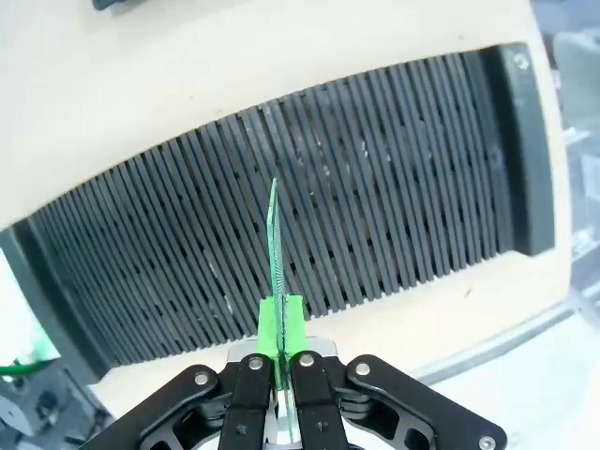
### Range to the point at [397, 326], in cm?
Estimated at 31.3 centimetres.

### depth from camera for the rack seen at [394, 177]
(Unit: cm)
Somewhere near 24.9 centimetres.

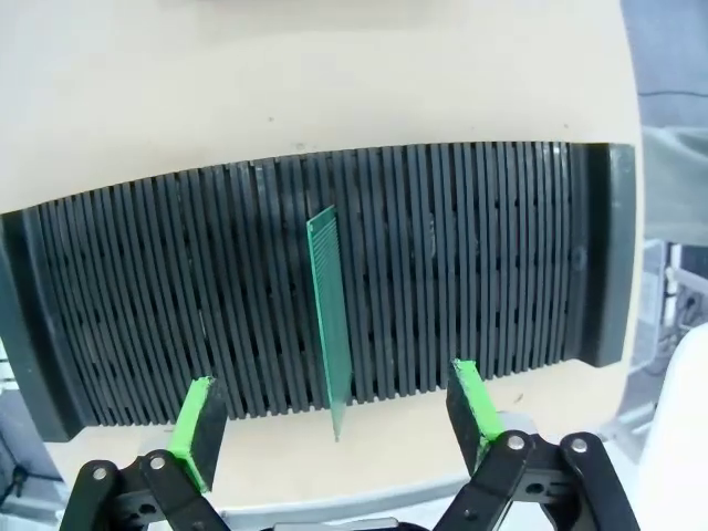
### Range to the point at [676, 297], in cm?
Estimated at 138.6 centimetres.

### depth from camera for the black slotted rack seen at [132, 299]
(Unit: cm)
Somewhere near 24.1 centimetres.

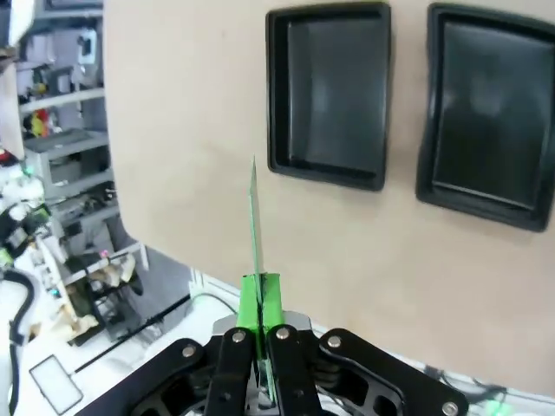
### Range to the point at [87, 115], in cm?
Estimated at 233.0 centimetres.

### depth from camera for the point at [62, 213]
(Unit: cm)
Somewhere near 193.1 centimetres.

